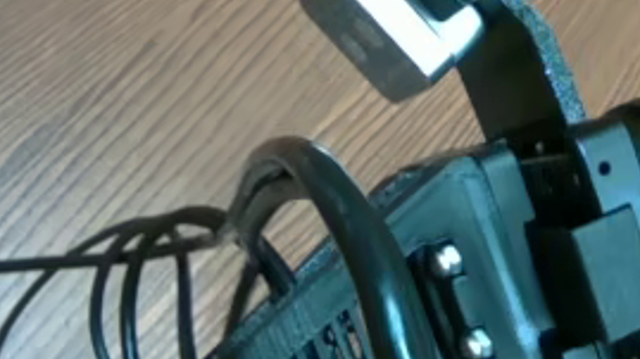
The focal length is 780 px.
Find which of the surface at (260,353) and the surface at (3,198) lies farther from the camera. surface at (3,198)
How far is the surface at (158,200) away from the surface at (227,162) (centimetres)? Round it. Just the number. 5
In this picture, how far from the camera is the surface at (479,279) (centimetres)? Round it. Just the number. 17
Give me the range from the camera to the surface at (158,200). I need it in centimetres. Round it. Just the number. 49
